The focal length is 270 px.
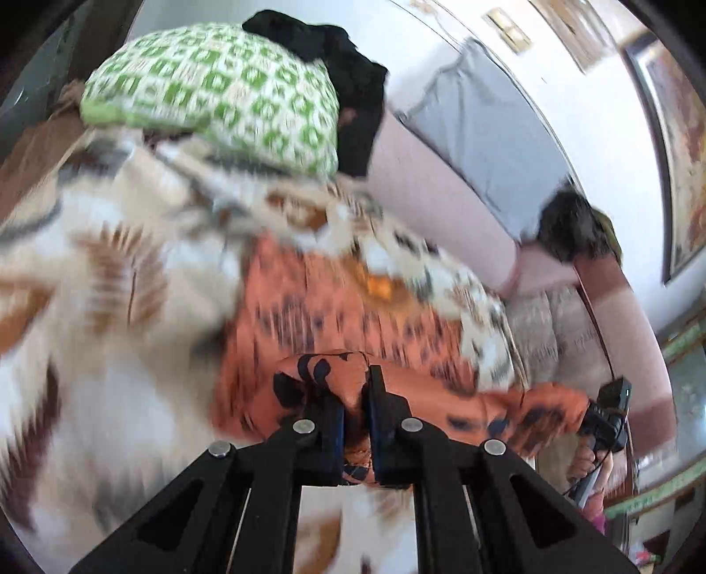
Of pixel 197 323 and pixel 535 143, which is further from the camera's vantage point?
pixel 535 143

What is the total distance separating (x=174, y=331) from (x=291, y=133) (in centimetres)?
34.0

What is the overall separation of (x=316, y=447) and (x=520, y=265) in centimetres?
100.8

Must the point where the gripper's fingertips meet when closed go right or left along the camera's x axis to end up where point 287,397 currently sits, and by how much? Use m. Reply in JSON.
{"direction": "left", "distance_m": 0.031}

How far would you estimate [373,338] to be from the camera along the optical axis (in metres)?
0.378

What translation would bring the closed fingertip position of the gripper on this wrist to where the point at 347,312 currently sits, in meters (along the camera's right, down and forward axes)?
(-0.004, -0.022, 0.240)

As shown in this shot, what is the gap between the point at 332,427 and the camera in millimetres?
82

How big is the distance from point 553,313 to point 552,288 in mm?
104

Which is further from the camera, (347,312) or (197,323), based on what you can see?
(347,312)

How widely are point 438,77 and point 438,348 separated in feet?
2.218

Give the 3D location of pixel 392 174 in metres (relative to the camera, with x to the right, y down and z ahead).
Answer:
(0.094, -0.293, 0.563)

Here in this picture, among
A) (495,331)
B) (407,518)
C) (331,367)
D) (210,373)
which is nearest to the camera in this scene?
(331,367)

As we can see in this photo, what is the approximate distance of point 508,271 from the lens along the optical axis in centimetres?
79.4

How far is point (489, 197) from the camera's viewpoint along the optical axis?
70.8 centimetres

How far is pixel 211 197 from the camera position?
0.331 metres

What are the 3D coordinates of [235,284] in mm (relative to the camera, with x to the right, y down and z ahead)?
(-135, -23, 298)

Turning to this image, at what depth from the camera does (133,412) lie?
0.159 m

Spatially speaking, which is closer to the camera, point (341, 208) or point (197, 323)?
point (197, 323)

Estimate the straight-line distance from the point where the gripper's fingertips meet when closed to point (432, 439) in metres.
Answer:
0.065

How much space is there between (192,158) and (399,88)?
2.073 feet

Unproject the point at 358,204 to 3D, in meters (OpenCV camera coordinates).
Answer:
(0.017, -0.217, 0.569)

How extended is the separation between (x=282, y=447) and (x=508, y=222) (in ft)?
3.086

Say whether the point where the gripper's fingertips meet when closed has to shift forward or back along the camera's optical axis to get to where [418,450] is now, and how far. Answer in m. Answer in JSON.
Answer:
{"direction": "back", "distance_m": 0.062}

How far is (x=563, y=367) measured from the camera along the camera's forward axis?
659 millimetres

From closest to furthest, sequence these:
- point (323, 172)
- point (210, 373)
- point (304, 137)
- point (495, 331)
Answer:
point (210, 373)
point (304, 137)
point (323, 172)
point (495, 331)

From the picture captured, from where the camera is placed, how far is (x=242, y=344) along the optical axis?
0.248 m

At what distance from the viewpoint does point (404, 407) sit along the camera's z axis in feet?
0.296
